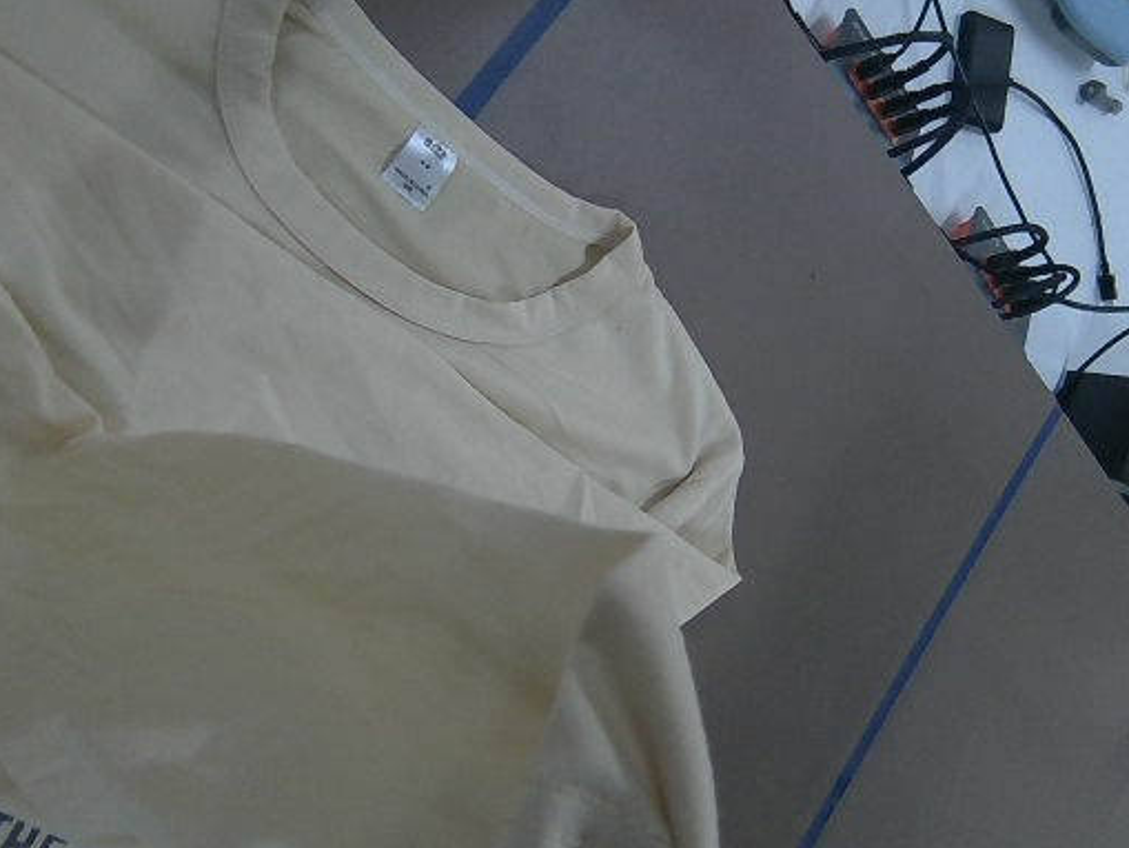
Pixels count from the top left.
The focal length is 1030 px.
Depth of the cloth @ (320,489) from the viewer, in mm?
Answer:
About 226 millimeters.
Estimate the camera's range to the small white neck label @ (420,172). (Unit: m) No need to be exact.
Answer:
About 0.39 meters.
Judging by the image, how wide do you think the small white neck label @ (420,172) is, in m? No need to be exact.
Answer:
About 0.02 meters.
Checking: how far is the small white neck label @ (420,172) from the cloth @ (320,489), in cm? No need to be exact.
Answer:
About 20 centimeters.
